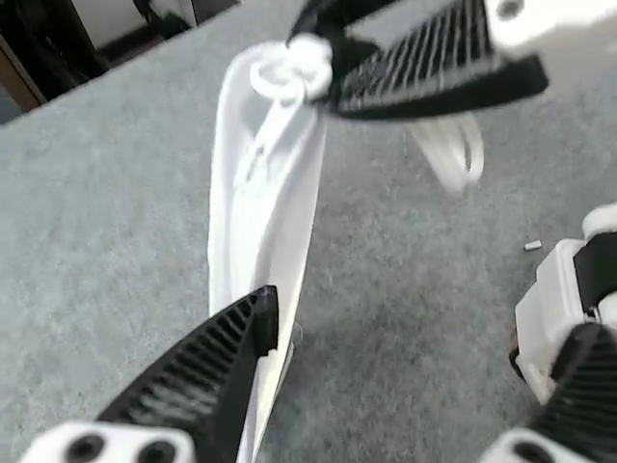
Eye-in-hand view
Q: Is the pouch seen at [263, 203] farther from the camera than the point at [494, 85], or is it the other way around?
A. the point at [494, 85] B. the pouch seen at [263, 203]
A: B.
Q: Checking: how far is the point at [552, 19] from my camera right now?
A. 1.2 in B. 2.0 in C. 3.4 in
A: C.
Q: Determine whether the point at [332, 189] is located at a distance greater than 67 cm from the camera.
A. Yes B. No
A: B.
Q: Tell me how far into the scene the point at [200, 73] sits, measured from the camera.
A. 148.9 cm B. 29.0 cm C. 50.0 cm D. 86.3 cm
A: C.
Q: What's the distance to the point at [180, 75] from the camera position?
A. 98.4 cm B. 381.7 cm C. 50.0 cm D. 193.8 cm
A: C.
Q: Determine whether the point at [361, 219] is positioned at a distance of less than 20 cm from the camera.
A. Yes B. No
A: B.
